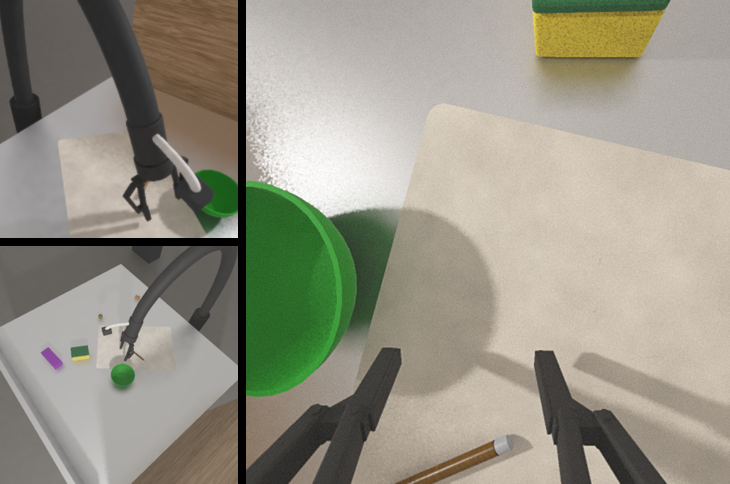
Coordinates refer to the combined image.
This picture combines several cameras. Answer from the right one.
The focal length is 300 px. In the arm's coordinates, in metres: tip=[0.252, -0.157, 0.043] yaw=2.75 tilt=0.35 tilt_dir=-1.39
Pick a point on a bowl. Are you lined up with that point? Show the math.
Bowl: at (292, 289)
Where the gripper would land: (477, 342)
Error right in the picture ≈ -0.127 m
Error up in the picture ≈ 0.027 m
Picture right, in the arm's axes = (cos(yaw), sin(yaw)) = (cos(2.75), sin(2.75)) = (-0.924, 0.382)
Picture up, in the arm's axes = (-sin(yaw), cos(yaw)) = (-0.382, -0.924)
Move = error right · picture right + error up · picture up = -0.127 · (-0.924, 0.382) + 0.027 · (-0.382, -0.924) = (0.107, -0.073) m
New position = tip + move = (0.252, -0.157) + (0.107, -0.073) = (0.359, -0.230) m
Distance to move = √(0.107² + (-0.073)²) = 0.130 m
Lined up (within 0.02 m)? 0.130 ≥ 0.02, so no
